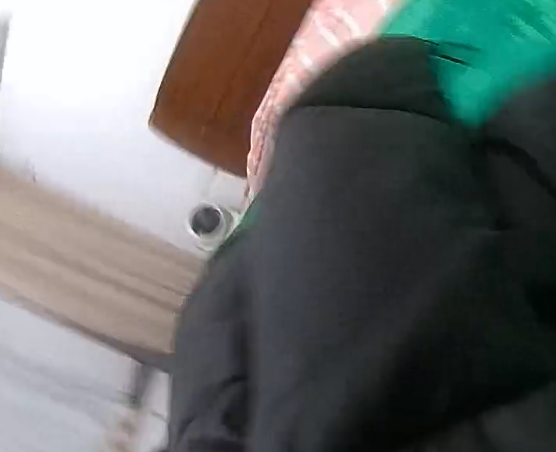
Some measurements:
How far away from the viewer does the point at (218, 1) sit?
175cm

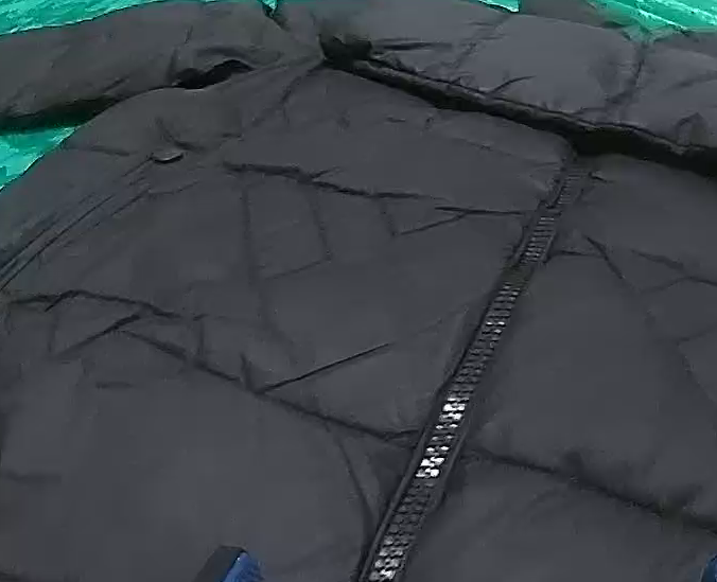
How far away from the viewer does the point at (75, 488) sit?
16cm

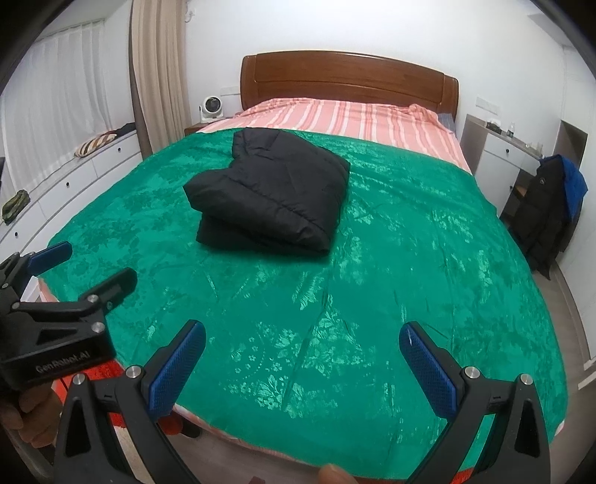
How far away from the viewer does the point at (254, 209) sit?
35cm

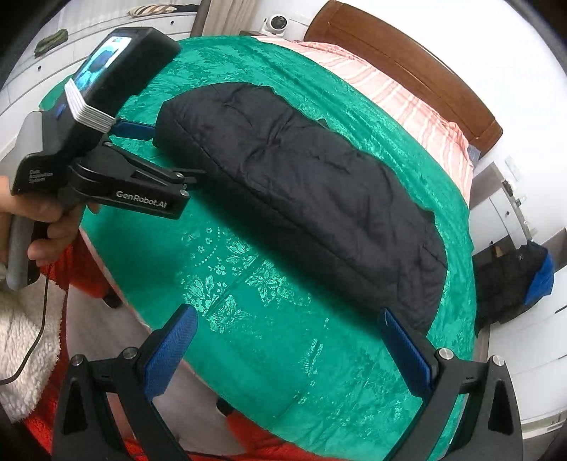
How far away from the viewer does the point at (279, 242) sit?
25cm

